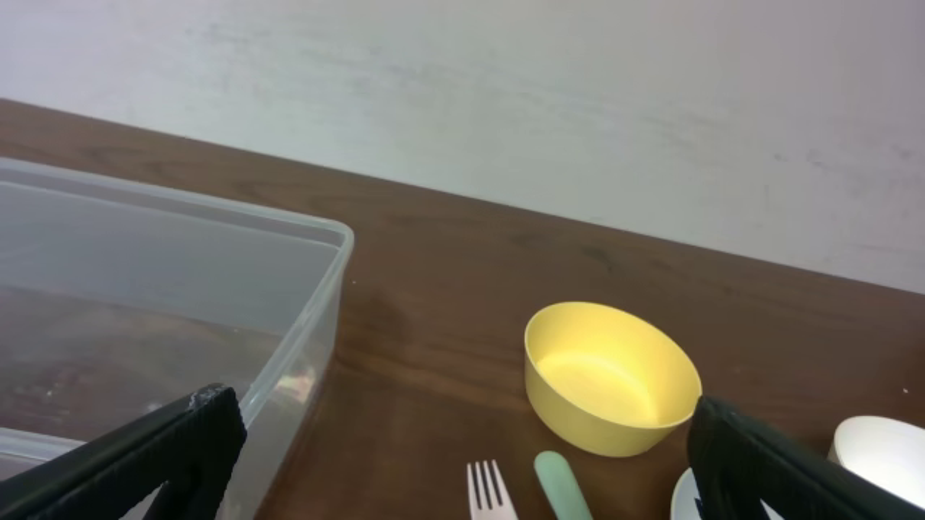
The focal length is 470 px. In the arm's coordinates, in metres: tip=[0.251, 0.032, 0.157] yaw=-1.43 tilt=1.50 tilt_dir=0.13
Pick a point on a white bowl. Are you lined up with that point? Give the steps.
White bowl: pixel (878, 445)
Spot straight below the gripper: below the picture
Gap right in the picture ≈ 0.289 m
Gap up in the picture ≈ 0.142 m
Picture right, in the arm's axes = (cos(yaw), sin(yaw)) = (cos(-1.43), sin(-1.43)) = (0.140, -0.990)
Picture up, in the arm's axes = (-sin(yaw), cos(yaw)) = (0.990, 0.140)
Move = gap right * picture right + gap up * picture up = 0.289 * (0.140, -0.990) + 0.142 * (0.990, 0.140) = (0.181, -0.266) m
Target = tip + move = (0.251, 0.032) + (0.181, -0.266) = (0.432, -0.234) m
Distance to move = sqrt(0.181^2 + (-0.266)^2) = 0.322 m
Lined up (within 0.02 m)? 0.322 >= 0.02, so no
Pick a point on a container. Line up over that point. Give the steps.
Container: pixel (614, 390)
Spot straight below the gripper: below the picture
Gap right in the picture ≈ 0.136 m
Gap up in the picture ≈ 0.197 m
Picture right, in the arm's axes = (cos(yaw), sin(yaw)) = (cos(-1.43), sin(-1.43)) = (0.140, -0.990)
Picture up, in the arm's axes = (-sin(yaw), cos(yaw)) = (0.990, 0.140)
Move = gap right * picture right + gap up * picture up = 0.136 * (0.140, -0.990) + 0.197 * (0.990, 0.140) = (0.214, -0.107) m
Target = tip + move = (0.251, 0.032) + (0.214, -0.107) = (0.465, -0.075) m
Distance to move = sqrt(0.214^2 + (-0.107)^2) = 0.239 m
Lined up already (within 0.02 m)? 0.239 >= 0.02, so no
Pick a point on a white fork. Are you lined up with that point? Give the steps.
White fork: pixel (483, 497)
Spot straight below the gripper: below the picture
Gap right in the picture ≈ 0.031 m
Gap up in the picture ≈ 0.099 m
Picture right, in the arm's axes = (cos(yaw), sin(yaw)) = (cos(-1.43), sin(-1.43)) = (0.140, -0.990)
Picture up, in the arm's axes = (-sin(yaw), cos(yaw)) = (0.990, 0.140)
Move = gap right * picture right + gap up * picture up = 0.031 * (0.140, -0.990) + 0.099 * (0.990, 0.140) = (0.102, -0.017) m
Target = tip + move = (0.251, 0.032) + (0.102, -0.017) = (0.353, 0.015) m
Distance to move = sqrt(0.102^2 + (-0.017)^2) = 0.103 m
Lined up (within 0.02 m)? 0.103 >= 0.02, so no
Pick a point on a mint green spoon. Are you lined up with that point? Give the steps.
Mint green spoon: pixel (551, 464)
Spot straight below the gripper: below the picture
Gap right in the picture ≈ 0.073 m
Gap up in the picture ≈ 0.122 m
Picture right, in the arm's axes = (cos(yaw), sin(yaw)) = (cos(-1.43), sin(-1.43)) = (0.140, -0.990)
Picture up, in the arm's axes = (-sin(yaw), cos(yaw)) = (0.990, 0.140)
Move = gap right * picture right + gap up * picture up = 0.073 * (0.140, -0.990) + 0.122 * (0.990, 0.140) = (0.131, -0.055) m
Target = tip + move = (0.251, 0.032) + (0.131, -0.055) = (0.382, -0.023) m
Distance to move = sqrt(0.131^2 + (-0.055)^2) = 0.142 m
Lined up (within 0.02 m)? 0.142 >= 0.02, so no
